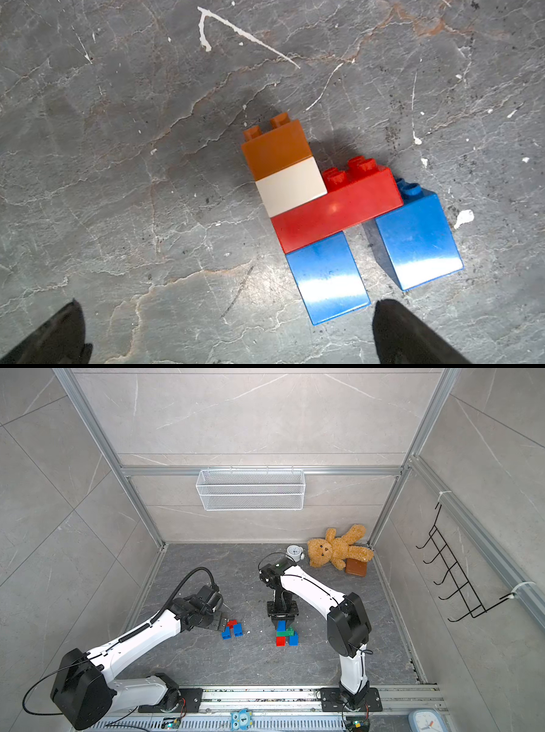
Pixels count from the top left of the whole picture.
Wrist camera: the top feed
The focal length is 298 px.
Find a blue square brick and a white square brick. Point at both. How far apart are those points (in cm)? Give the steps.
Blue square brick: at (327, 283), depth ≈ 14.9 cm
White square brick: at (292, 187), depth ≈ 14.8 cm
Offset in the image plane ≈ 4.8 cm
Depth offset = 14.9 - 14.8 = 0.1 cm
Total distance = √(offset in the image plane² + depth offset²) = √(4.8² + 0.1²) = 4.8 cm
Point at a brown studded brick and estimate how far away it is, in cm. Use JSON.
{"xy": [275, 148], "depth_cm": 14.7}
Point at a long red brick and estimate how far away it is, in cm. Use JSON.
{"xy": [337, 214], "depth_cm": 14.7}
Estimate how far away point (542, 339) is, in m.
0.17
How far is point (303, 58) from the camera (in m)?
0.17
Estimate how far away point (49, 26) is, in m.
0.18
